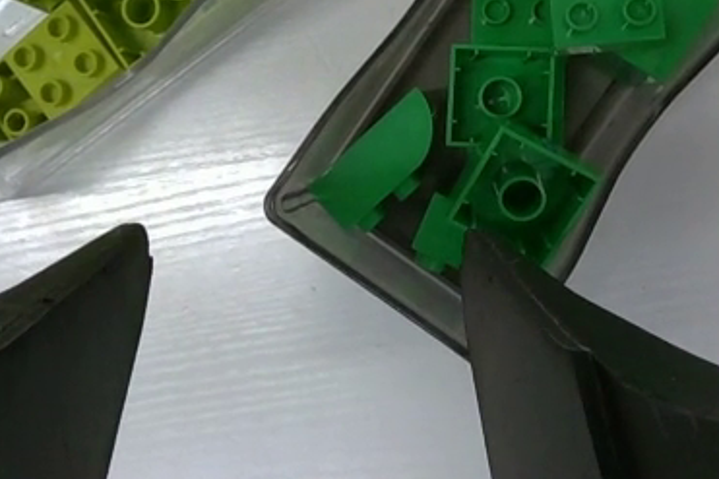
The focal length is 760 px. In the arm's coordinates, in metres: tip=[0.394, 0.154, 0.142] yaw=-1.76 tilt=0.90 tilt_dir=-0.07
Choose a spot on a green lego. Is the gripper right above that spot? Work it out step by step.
Green lego: pixel (376, 169)
Spot straight below the gripper: (359, 218)
Offset right in the image ~ 0.005 m
Offset up in the image ~ 0.015 m
Image right, in the arm's axes = (cos(yaw), sin(yaw)) = (cos(-1.76), sin(-1.76)) = (-0.188, -0.982)
Image up, in the arm's axes = (-sin(yaw), cos(yaw)) = (0.982, -0.188)
Move = offset right * image right + offset up * image up = 0.005 * (-0.188, -0.982) + 0.015 * (0.982, -0.188) = (0.014, -0.008) m
Goal = tip + move = (0.394, 0.154) + (0.014, -0.008) = (0.408, 0.146) m
Length of the move = sqrt(0.014**2 + (-0.008)**2) = 0.016 m
Lined up (within 0.02 m)? 0.016 < 0.02, so yes
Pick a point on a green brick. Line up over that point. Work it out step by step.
Green brick: pixel (522, 189)
Spot straight below the gripper: (359, 218)
Offset right in the image ~ 0.048 m
Offset up in the image ~ 0.009 m
Image right, in the arm's axes = (cos(yaw), sin(yaw)) = (cos(-1.76), sin(-1.76)) = (-0.188, -0.982)
Image up, in the arm's axes = (-sin(yaw), cos(yaw)) = (0.982, -0.188)
Move = offset right * image right + offset up * image up = 0.048 * (-0.188, -0.982) + 0.009 * (0.982, -0.188) = (0.000, -0.049) m
Goal = tip + move = (0.394, 0.154) + (0.000, -0.049) = (0.394, 0.105) m
Length of the move = sqrt(0.000**2 + (-0.049)**2) = 0.049 m
Lined up before the move (within 0.02 m)? 0.049 >= 0.02, so no
